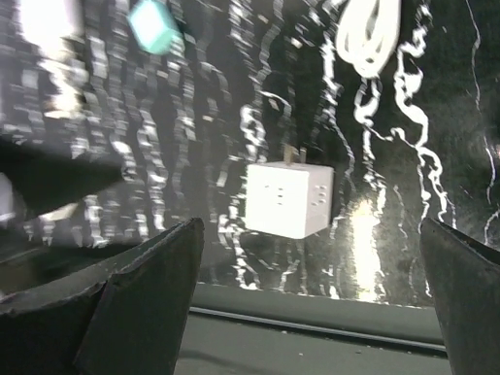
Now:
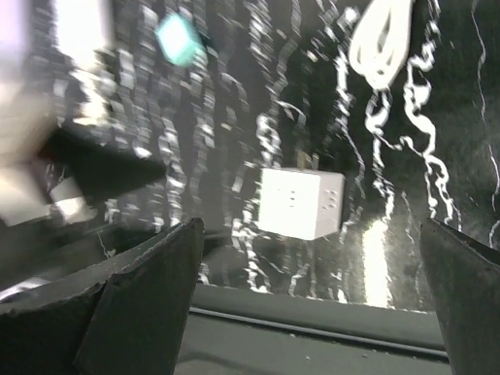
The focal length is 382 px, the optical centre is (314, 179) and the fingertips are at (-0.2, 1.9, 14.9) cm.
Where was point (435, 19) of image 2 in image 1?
[426, 3]
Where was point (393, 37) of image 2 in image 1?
[382, 22]
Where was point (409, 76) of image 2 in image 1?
[399, 64]
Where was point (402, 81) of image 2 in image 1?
[392, 69]
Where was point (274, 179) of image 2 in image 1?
[261, 176]
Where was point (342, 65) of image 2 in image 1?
[328, 53]
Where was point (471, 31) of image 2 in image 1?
[465, 15]
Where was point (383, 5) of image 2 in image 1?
out of view
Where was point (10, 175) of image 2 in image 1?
out of view
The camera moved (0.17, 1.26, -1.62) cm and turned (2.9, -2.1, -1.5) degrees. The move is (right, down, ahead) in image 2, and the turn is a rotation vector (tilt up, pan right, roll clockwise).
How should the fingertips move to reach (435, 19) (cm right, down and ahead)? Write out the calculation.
In image 1: (426, 3)
Lens distortion: small
Corrected for the turn = (426, 3) rotated by (-2.9, 2.1, 1.5) degrees = (443, 27)
Parallax in x = 443 - 435 = 8 px, too small to triangulate
Depth ≈ 33.5 cm
Right of the camera = (x - centre x) · depth / focal length = (435 - 314) · 33.5 / 382 = 10.6 cm
Down from the camera = (y - centre y) · depth / focal length = (19 - 179) · 33.5 / 382 = -14.0 cm
Offset = (right, down, depth) - fingertips = (10.6, -14.0, 33.5) - (-0.2, 1.9, 14.9) = (10.8, -15.9, 18.6) cm
Between the fingers? no
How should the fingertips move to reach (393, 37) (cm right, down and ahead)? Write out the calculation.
In image 1: (382, 22)
Lens distortion: small
Corrected for the turn = (382, 22) rotated by (-2.9, 2.1, 1.5) degrees = (399, 45)
Parallax in y = 45 - 37 = 8 px, too small to triangulate
Depth ≈ 32.7 cm
Right of the camera = (x - centre x) · depth / focal length = (393 - 314) · 32.7 / 382 = 6.8 cm
Down from the camera = (y - centre y) · depth / focal length = (37 - 179) · 32.7 / 382 = -12.2 cm
Offset = (right, down, depth) - fingertips = (6.8, -12.2, 32.7) - (-0.2, 1.9, 14.9) = (7.0, -14.1, 17.8) cm
Between the fingers? no
